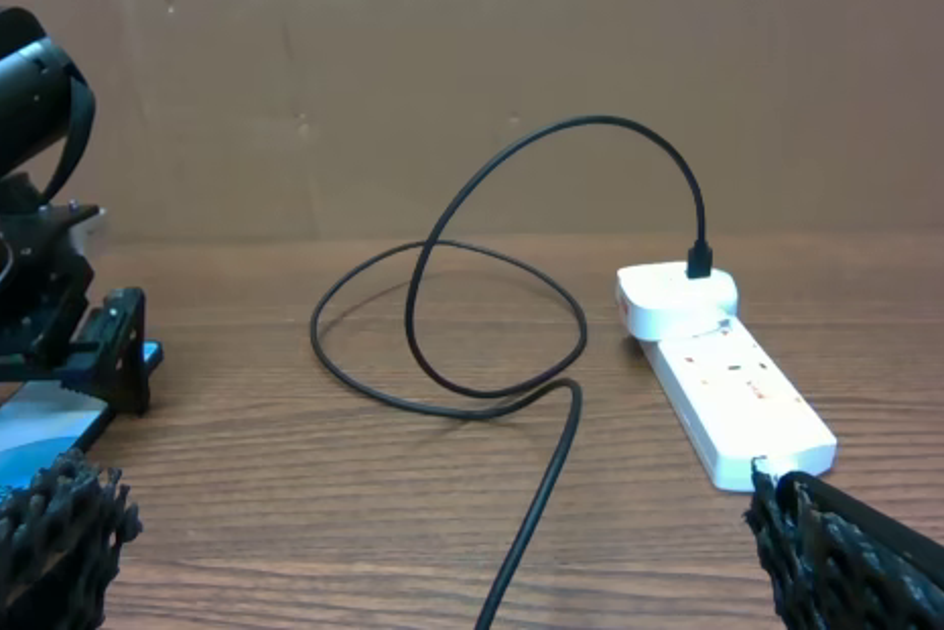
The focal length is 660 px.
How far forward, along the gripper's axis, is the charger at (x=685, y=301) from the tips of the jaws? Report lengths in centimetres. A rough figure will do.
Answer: 28 cm.
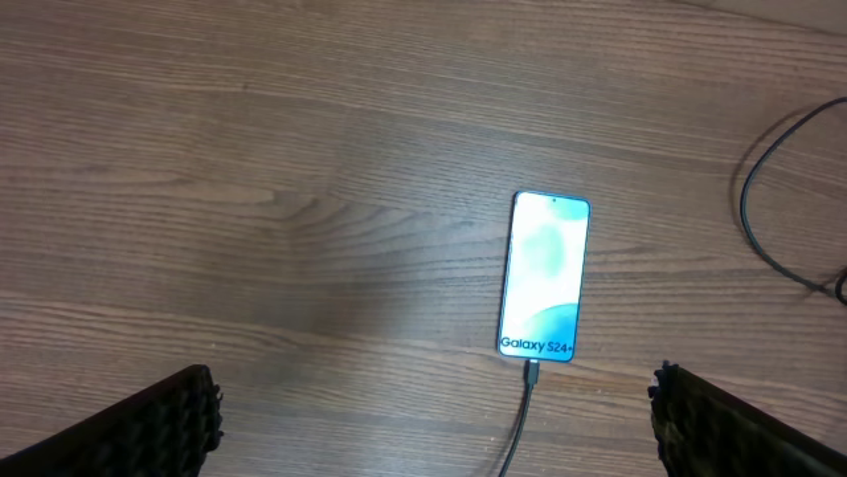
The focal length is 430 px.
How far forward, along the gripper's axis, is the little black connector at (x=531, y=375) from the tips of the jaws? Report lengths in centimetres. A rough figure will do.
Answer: 24 cm.
